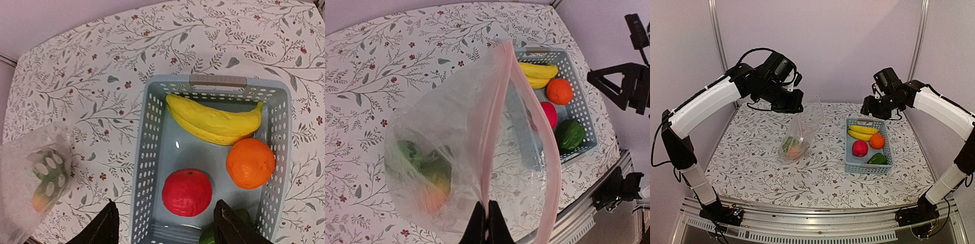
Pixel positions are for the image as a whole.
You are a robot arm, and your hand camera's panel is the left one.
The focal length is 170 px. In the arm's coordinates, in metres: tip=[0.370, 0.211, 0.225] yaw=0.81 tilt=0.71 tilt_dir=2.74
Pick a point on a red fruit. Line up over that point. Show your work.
Red fruit: at (187, 192)
Going straight down, the gripper lands at: (195, 179)
Gap right in the picture ≈ -0.010 m
Gap up in the picture ≈ -0.015 m
Picture right, in the arm's axes = (cos(yaw), sin(yaw)) = (cos(0.81), sin(0.81)) = (0.689, 0.724)
Picture up, in the arm's axes = (-sin(yaw), cos(yaw)) = (-0.724, 0.689)
Move = gap right × picture right + gap up × picture up = -0.010 × (0.689, 0.724) + (-0.015) × (-0.724, 0.689) = (0.004, -0.018) m
Target = tip + move = (0.370, 0.211) + (0.004, -0.018) = (0.374, 0.193) m
Length of the move = √(0.004² + (-0.018)²) = 0.018 m
Lined up before moving (within 0.02 m)? 0.018 < 0.02, so yes
